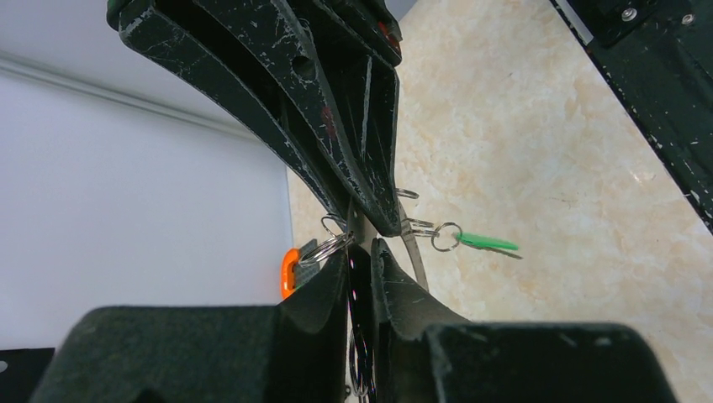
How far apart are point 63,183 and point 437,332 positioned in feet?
2.856

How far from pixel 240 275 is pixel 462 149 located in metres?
0.560

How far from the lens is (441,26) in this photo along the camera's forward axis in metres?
0.620

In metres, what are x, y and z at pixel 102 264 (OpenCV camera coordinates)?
(-0.480, 0.116, 0.664)

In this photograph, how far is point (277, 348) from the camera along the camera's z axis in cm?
3.9

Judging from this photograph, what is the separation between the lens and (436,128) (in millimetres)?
590

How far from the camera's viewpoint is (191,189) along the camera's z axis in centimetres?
83.7

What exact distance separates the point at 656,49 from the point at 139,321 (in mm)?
490

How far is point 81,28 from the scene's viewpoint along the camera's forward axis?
0.682 m

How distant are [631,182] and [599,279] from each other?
0.341ft

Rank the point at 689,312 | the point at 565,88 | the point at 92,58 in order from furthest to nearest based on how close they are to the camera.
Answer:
the point at 92,58 → the point at 565,88 → the point at 689,312

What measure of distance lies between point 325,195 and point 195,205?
2.518ft

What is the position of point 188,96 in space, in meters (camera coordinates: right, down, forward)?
(-0.415, -0.250, 0.862)

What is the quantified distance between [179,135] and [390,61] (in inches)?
33.65

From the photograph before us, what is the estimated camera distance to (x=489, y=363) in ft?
0.117

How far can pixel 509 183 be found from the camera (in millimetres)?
471

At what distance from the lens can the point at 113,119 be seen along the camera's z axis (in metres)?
0.801

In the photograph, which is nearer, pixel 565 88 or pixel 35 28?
pixel 565 88

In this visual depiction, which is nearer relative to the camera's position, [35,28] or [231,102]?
[231,102]

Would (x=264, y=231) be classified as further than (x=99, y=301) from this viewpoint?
Yes

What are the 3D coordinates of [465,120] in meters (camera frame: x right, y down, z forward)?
(0.155, -0.123, 0.547)

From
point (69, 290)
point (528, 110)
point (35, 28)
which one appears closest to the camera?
point (528, 110)

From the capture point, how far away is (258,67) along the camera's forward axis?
13.0cm
